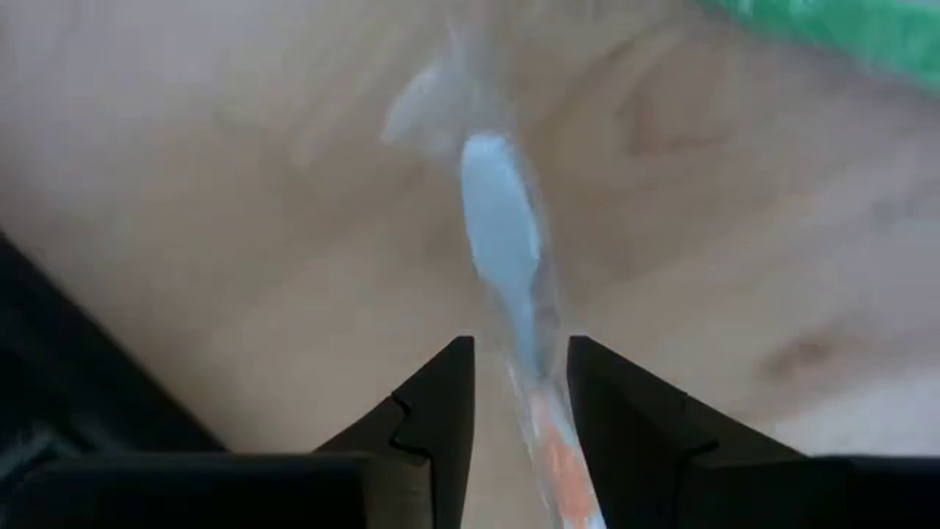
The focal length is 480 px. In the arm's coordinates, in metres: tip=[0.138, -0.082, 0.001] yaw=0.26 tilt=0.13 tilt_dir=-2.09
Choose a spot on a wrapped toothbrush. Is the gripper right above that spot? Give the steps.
Wrapped toothbrush: pixel (505, 265)
Where the gripper would land: (518, 327)
Gap right in the image ≈ -0.004 m
Gap up in the image ≈ 0.017 m
Image right, in the arm's axes = (cos(yaw), sin(yaw)) = (cos(0.26), sin(0.26)) = (0.966, 0.257)
Image up, in the arm's axes = (-sin(yaw), cos(yaw)) = (-0.257, 0.966)
Move = gap right * image right + gap up * image up = -0.004 * (0.966, 0.257) + 0.017 * (-0.257, 0.966) = (-0.008, 0.015) m
Goal = tip + move = (0.138, -0.082) + (-0.008, 0.015) = (0.130, -0.067) m
Length of the move = sqrt((-0.008)^2 + 0.015^2) = 0.017 m
Lined up (within 0.02 m)? 0.017 < 0.02, so yes
